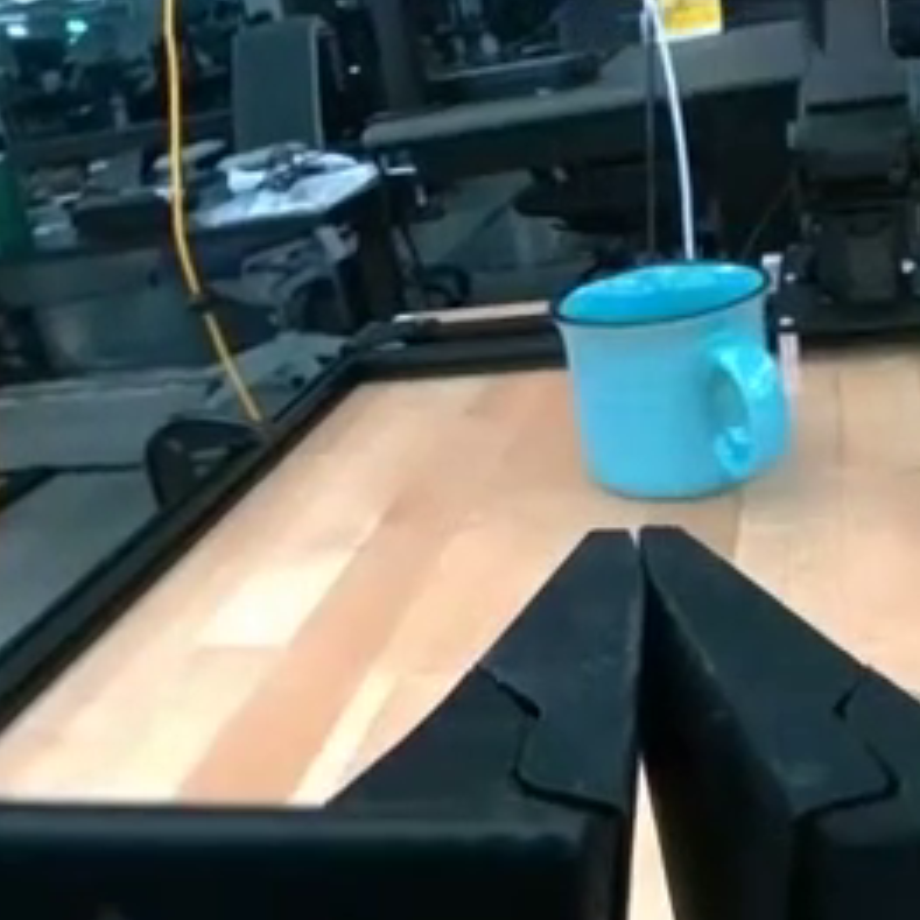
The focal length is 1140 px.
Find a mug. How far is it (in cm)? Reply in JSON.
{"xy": [673, 383], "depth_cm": 52.7}
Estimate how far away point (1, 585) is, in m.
2.50
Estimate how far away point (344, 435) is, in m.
0.73
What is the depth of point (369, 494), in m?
0.63
